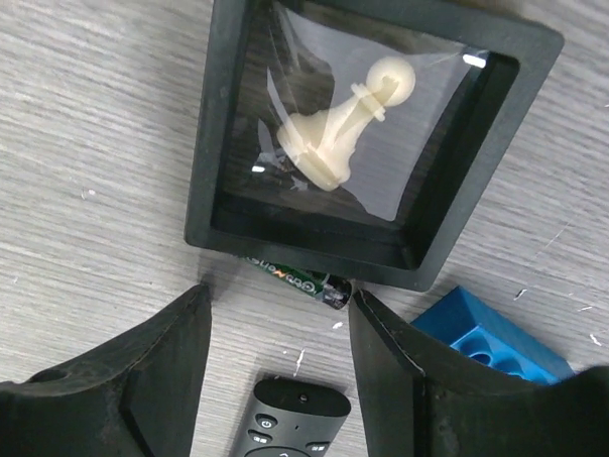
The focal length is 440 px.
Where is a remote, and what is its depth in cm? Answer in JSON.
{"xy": [298, 411], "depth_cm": 16.8}
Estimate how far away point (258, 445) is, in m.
0.18
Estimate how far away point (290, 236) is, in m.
0.12
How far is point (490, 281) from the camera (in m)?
0.15
